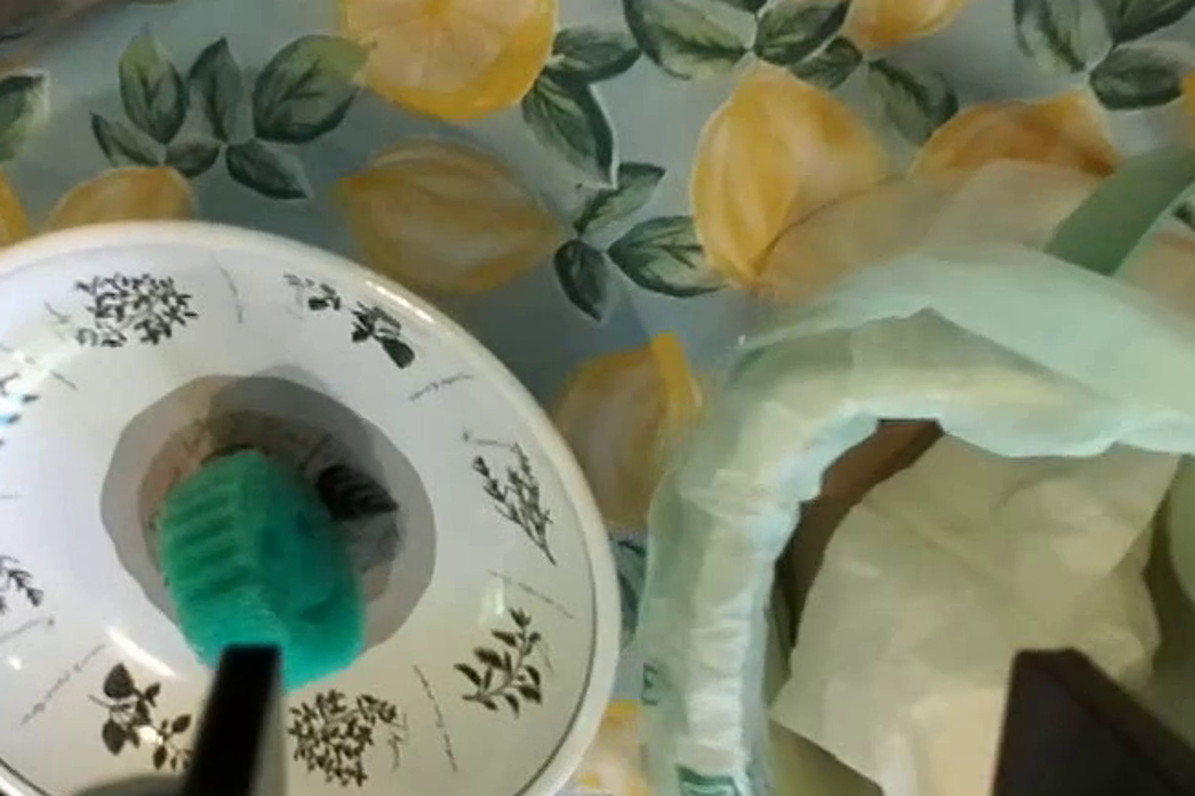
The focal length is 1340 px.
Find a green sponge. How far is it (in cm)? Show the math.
Pixel: (253, 554)
Endpoints: (213, 463), (302, 685)
Size in pixels = sqrt((302 - 213)^2 + (685 - 463)^2) = 239 px
True size ≈ 9.7 cm
Distance = focal length * true size / size in pixels = 1340 * 9.7 / 239 = 54.4 cm
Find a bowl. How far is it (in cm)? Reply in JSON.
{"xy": [139, 349], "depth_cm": 56.0}
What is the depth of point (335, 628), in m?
0.548
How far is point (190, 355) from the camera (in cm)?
55.8
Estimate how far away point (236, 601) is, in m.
0.523
